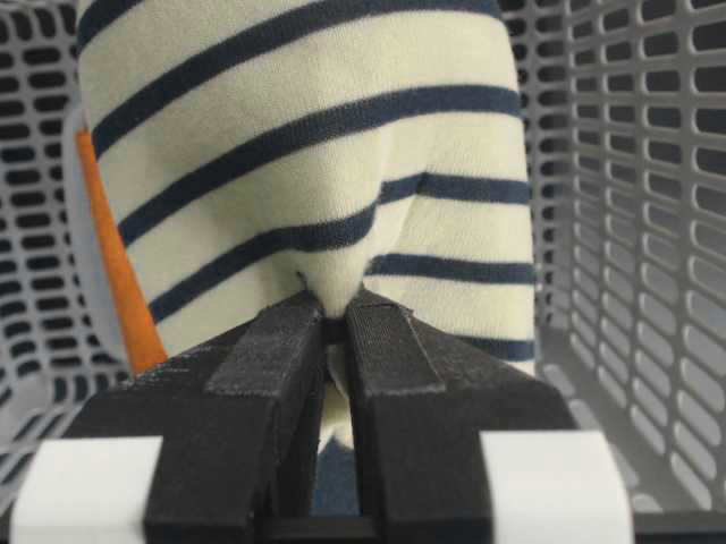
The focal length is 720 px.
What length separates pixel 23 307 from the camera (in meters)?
0.471

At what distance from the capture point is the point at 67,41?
1.335ft

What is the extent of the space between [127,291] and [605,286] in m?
0.270

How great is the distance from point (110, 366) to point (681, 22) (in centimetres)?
38.9

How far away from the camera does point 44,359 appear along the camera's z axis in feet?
1.568

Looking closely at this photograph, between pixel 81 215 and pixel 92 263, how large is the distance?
0.030m

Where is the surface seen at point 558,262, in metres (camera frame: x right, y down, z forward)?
(0.144, -0.003, 0.498)

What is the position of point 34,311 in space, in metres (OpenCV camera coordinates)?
(-0.204, 0.028, 0.465)

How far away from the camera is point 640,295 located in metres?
0.379

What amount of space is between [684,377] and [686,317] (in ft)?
0.102

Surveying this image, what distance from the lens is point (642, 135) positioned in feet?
1.167

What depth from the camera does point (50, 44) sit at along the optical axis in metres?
0.408

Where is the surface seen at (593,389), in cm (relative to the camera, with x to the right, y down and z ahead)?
(15.1, 7.5, 44.5)

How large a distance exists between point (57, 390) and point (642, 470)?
14.65 inches

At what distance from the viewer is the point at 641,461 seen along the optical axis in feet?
1.251

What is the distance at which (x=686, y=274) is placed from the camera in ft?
1.068

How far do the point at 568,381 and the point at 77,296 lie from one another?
1.046 feet

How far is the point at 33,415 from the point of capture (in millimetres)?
470
